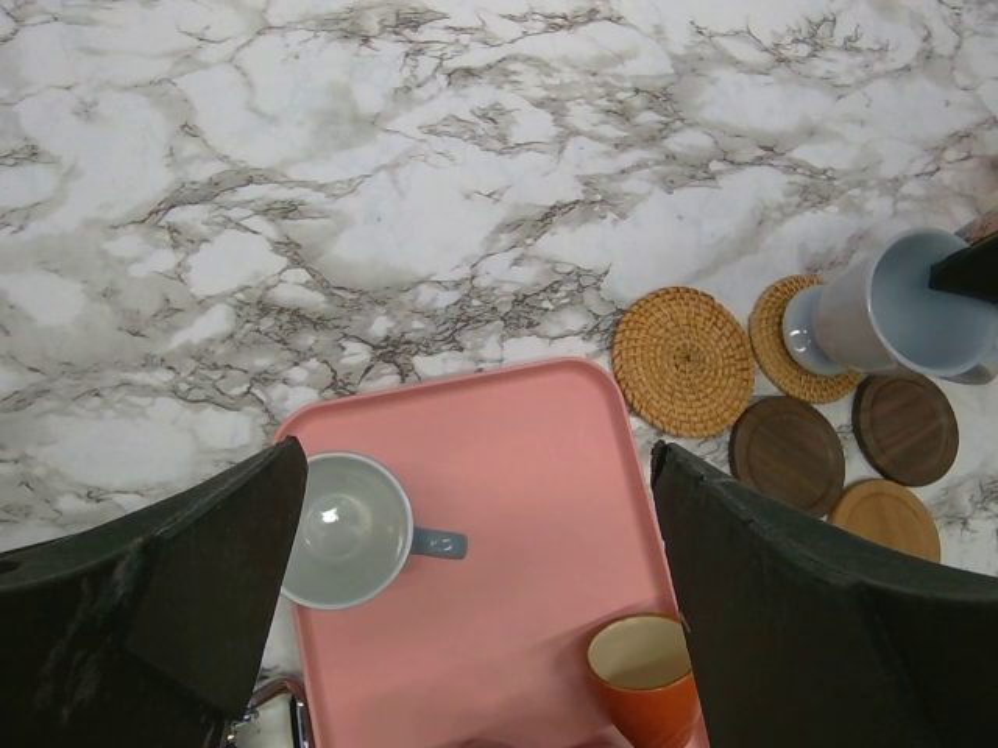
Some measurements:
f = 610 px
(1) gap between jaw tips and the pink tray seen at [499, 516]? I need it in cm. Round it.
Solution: 23 cm
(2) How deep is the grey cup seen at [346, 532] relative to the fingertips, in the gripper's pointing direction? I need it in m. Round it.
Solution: 0.06 m
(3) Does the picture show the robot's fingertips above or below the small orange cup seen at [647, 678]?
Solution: Above
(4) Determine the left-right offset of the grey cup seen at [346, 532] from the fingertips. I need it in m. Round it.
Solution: Left: 0.07 m
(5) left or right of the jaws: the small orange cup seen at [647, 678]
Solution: Right
